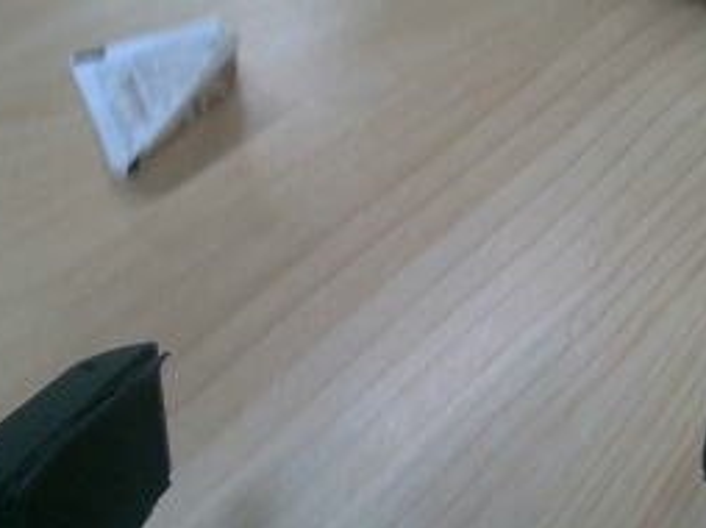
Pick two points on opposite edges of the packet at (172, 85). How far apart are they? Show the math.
Real size ≈ 4.7 cm
Opposite edges: (92, 118), (234, 61)
Size in pixels = sqrt((234 - 92)^2 + (118 - 61)^2) = 153 px
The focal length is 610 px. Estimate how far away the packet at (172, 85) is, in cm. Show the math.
Distance = focal length * real size / size in pixels = 610 * 4.7 / 153 = 18.7 cm
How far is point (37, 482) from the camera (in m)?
0.061
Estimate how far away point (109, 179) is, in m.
0.172
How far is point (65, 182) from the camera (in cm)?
17.2
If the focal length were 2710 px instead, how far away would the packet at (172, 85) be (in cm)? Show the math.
Distance = focal length * real size / size in pixels = 2710 * 4.7 / 153 = 83.2 cm
